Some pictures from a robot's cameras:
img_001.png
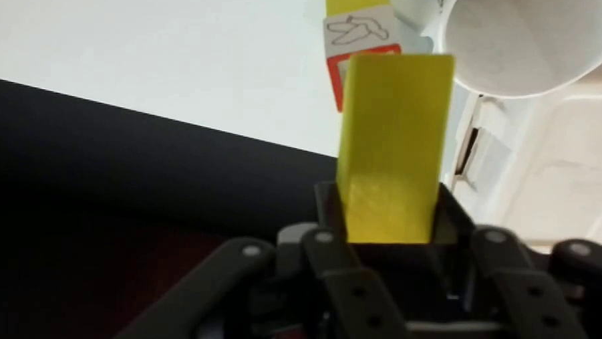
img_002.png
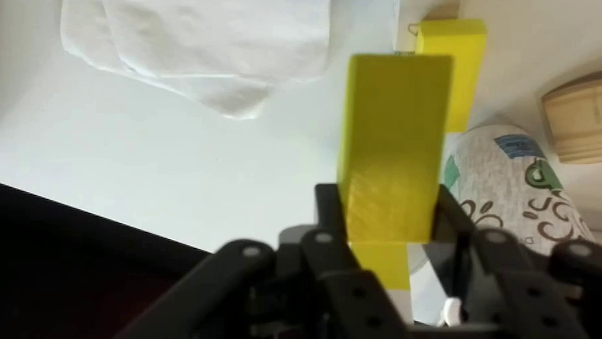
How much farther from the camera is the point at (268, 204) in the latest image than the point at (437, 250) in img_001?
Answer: 224 mm
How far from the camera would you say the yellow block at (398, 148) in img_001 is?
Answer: 146 mm
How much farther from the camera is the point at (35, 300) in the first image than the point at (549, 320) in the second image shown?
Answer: 684 mm
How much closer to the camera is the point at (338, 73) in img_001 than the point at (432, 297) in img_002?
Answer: 270 mm
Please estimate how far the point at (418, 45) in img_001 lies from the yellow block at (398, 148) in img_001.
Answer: 216 mm
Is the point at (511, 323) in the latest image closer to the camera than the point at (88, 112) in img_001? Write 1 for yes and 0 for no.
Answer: 1
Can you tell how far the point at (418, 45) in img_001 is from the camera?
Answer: 341 mm
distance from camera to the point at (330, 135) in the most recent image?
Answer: 332 mm
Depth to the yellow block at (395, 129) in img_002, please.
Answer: 153 mm
